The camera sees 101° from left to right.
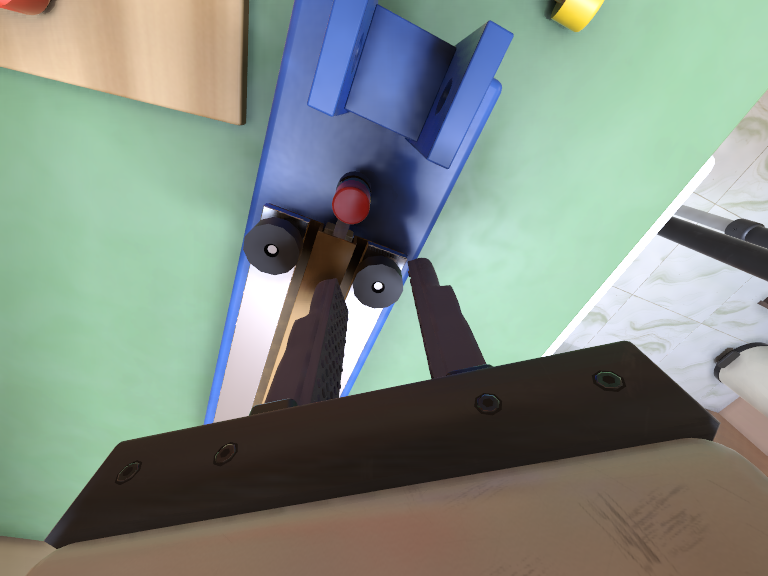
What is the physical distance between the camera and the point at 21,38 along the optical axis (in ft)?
0.499

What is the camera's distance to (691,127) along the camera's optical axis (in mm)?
191

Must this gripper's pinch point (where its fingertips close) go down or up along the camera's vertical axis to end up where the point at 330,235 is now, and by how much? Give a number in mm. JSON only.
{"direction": "up", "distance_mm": 24}

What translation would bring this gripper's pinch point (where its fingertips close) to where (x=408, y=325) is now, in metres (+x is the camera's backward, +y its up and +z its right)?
(-0.103, -0.030, 0.023)

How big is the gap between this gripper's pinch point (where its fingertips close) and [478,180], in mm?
105

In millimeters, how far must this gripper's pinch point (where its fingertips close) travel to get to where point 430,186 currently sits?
55

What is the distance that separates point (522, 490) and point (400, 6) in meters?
0.204

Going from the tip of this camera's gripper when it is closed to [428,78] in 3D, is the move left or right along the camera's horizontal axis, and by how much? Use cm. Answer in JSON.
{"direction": "right", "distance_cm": 1.7}

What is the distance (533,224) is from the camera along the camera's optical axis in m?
0.218

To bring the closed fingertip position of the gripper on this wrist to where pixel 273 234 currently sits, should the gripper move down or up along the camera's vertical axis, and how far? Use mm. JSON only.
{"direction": "up", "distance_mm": 23}

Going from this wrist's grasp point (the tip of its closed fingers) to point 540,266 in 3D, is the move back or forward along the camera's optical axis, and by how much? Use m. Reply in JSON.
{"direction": "forward", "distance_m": 0.081}

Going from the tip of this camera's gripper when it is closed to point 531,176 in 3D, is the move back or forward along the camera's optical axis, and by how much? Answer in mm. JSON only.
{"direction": "forward", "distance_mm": 49}

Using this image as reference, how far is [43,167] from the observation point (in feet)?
0.622

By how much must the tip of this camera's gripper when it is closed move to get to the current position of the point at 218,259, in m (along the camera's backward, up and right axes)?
(-0.070, 0.019, -0.112)

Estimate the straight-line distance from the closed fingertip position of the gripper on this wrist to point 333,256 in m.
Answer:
0.026

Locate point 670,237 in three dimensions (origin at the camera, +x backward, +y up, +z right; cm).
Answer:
(-57.2, 9.0, 51.2)

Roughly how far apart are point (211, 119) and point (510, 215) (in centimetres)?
19.1

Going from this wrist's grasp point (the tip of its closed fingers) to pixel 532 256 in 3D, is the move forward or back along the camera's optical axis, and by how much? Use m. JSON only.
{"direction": "forward", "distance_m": 0.077}

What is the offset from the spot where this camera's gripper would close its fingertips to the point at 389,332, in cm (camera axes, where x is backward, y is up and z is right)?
(-10.6, -3.6, 0.8)

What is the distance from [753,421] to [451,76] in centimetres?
242.5
